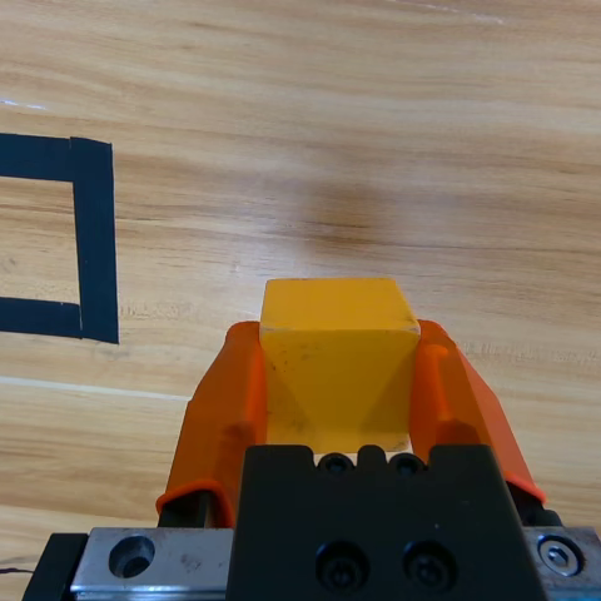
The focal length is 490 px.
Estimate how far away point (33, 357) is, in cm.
26.6
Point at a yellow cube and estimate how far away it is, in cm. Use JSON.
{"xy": [341, 357], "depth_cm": 12.9}
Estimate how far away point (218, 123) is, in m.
0.22
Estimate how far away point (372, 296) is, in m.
0.14
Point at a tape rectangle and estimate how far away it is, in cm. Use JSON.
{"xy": [18, 236], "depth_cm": 24.3}
